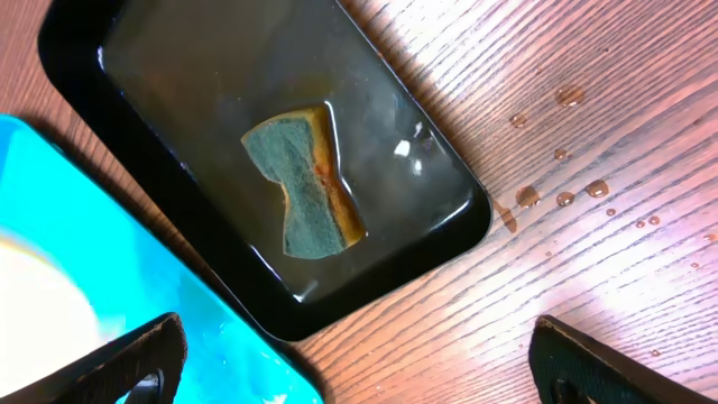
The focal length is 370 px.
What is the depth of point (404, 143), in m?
0.224
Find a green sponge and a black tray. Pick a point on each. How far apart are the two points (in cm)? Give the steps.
Green sponge: at (285, 144), depth ≈ 21.9 cm
Black tray: at (175, 69), depth ≈ 25.5 cm
Difference in the image plane ≈ 10.3 cm
Depth difference = 25.5 − 21.9 = 3.6 cm
Total distance = √(difference in the image plane² + depth difference²) = √(10.3² + 3.6²) = 10.9 cm
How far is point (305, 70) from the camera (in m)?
0.227
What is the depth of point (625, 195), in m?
0.198
